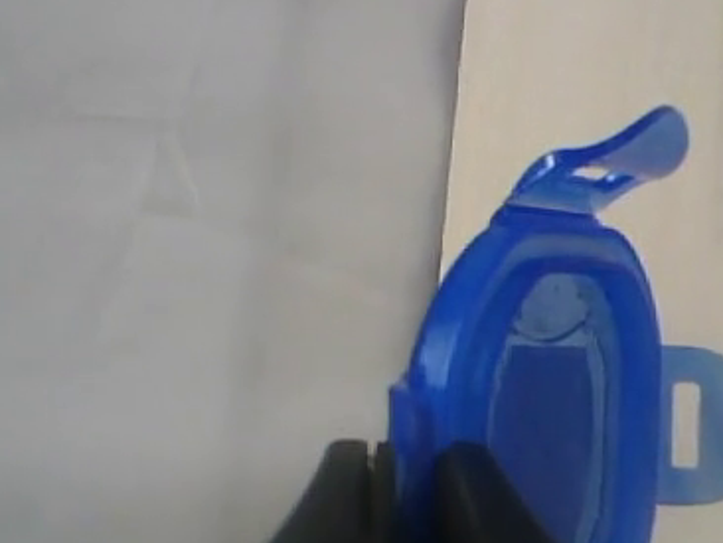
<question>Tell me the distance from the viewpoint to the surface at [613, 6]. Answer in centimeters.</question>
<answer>49.6 cm</answer>
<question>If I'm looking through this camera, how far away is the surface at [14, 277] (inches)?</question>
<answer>18.6 in</answer>
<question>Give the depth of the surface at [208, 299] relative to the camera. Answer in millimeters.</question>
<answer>521 mm</answer>
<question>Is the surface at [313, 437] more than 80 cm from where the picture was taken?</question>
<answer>nope</answer>
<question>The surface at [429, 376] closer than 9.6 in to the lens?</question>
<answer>yep</answer>
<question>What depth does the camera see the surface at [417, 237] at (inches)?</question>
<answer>23.5 in</answer>
